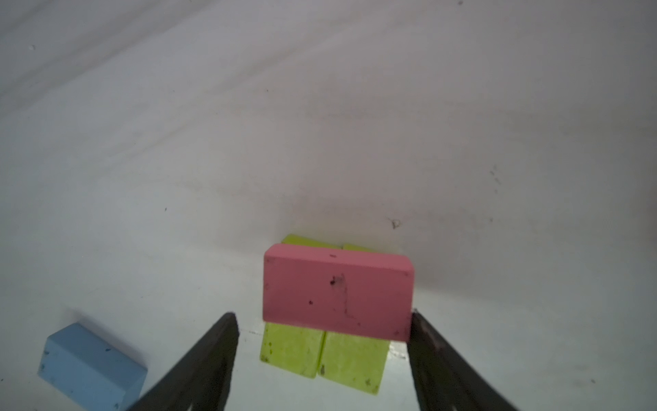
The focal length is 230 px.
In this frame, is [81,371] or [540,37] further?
[81,371]

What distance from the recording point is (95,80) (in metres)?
0.136

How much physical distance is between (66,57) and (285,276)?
18.1 cm

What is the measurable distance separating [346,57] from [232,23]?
0.062m

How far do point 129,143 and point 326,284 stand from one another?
0.138 metres

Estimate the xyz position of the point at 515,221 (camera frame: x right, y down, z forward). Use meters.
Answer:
(0.090, 0.012, 0.106)

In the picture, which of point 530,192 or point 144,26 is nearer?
point 530,192

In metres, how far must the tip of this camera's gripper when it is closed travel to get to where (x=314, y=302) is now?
0.009

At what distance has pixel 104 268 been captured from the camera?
5.77 inches

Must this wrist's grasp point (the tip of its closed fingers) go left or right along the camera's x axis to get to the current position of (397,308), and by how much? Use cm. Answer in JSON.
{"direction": "right", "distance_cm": 3.1}

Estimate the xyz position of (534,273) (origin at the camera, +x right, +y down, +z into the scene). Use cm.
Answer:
(10.0, 3.4, 10.7)

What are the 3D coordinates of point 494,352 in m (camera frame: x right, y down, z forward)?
(0.086, 0.073, 0.113)

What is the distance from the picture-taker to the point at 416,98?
10.9 cm

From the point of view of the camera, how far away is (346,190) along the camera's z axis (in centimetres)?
11.8

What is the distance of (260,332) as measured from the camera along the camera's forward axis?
0.133m

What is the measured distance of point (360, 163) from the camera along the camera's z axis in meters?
0.116

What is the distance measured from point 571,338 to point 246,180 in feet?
0.567

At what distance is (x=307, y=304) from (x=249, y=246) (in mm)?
51

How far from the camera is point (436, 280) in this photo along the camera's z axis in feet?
0.376

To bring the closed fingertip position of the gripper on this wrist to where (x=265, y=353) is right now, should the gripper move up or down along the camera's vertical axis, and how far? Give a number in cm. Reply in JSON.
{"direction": "down", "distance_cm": 2.5}

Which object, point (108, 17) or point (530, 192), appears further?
point (108, 17)

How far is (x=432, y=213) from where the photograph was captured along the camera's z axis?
0.112 meters

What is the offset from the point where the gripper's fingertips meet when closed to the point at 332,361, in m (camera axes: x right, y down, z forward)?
(0.007, 0.026, 0.017)

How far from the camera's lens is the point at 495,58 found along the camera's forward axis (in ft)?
0.336
